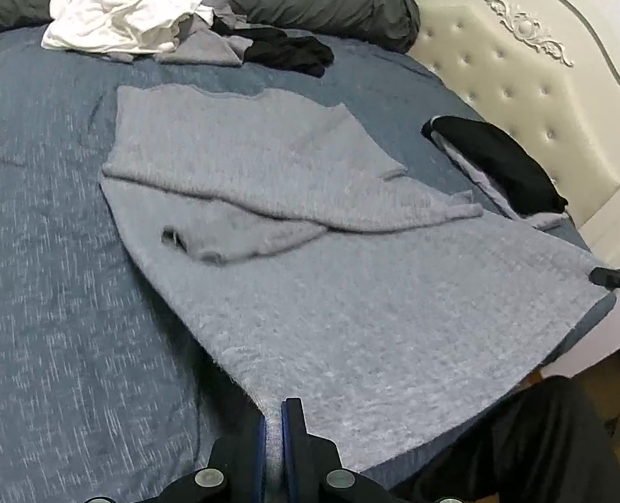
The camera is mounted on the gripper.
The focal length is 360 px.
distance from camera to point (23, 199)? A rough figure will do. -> 0.32 m
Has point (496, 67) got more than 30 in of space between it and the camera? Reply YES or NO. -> YES
